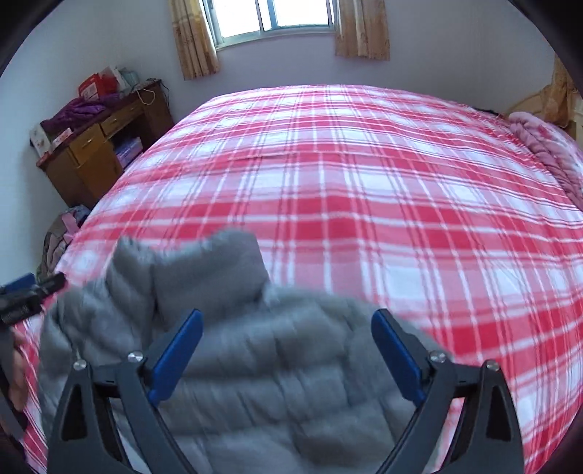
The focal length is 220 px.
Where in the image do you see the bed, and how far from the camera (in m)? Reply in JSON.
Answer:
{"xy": [364, 182], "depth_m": 0.264}

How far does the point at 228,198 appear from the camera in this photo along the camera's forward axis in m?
0.278

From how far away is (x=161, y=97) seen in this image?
49.12 inches

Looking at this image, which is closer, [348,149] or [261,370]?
[261,370]

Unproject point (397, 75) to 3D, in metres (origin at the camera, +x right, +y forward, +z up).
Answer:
(0.757, 1.010, 1.161)

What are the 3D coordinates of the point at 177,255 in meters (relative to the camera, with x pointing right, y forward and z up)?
(-0.087, 0.167, -0.005)

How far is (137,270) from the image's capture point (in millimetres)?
174

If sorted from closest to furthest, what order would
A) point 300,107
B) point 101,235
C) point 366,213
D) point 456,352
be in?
point 456,352 < point 366,213 < point 101,235 < point 300,107

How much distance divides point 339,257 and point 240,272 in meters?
0.091

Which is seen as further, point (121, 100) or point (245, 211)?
point (121, 100)

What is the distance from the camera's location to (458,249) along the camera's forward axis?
0.184 meters

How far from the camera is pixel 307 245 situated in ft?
0.699

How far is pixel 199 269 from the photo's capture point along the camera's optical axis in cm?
16.2

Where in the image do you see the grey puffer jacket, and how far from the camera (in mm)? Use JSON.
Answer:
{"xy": [255, 365], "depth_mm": 129}

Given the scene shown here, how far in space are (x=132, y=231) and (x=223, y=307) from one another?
0.718ft

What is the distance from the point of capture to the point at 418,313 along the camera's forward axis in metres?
0.155

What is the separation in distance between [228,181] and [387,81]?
1502 millimetres

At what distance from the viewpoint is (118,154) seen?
1.049 m

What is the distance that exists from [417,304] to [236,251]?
15.4cm
